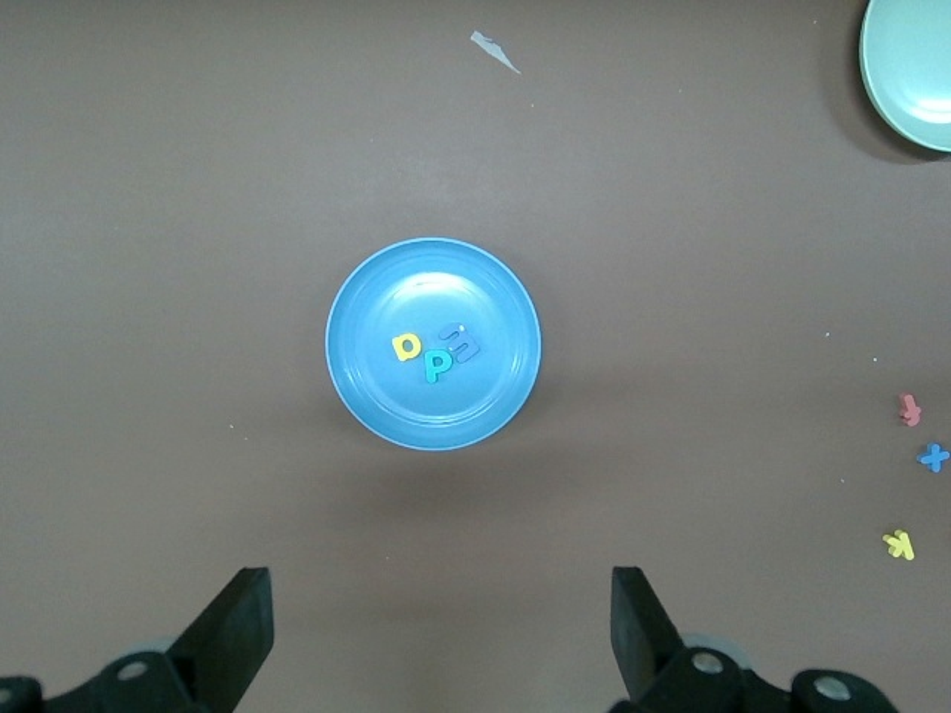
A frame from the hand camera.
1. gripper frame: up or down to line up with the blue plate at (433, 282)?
up
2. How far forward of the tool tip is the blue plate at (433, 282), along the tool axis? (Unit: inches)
15.2
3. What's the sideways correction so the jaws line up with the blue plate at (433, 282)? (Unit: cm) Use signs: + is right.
-3.4
